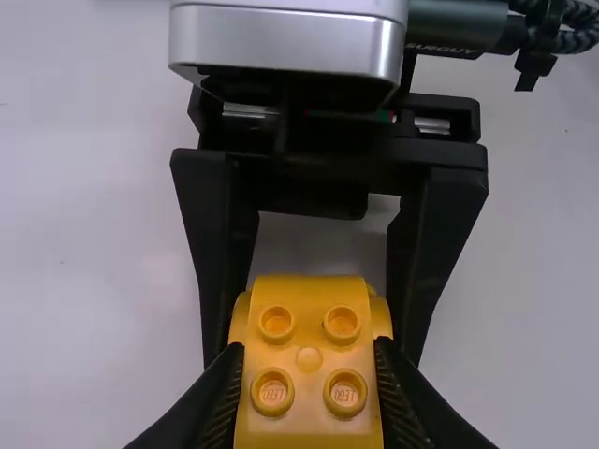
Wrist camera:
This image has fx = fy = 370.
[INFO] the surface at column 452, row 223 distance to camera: 4 in
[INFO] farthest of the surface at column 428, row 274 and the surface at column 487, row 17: The surface at column 428, row 274
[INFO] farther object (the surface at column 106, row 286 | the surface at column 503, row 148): The surface at column 503, row 148
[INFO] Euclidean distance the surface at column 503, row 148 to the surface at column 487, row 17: 6 in
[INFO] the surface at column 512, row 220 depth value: 7 in
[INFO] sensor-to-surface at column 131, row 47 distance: 12 in
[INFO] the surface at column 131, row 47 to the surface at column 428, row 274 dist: 12 in
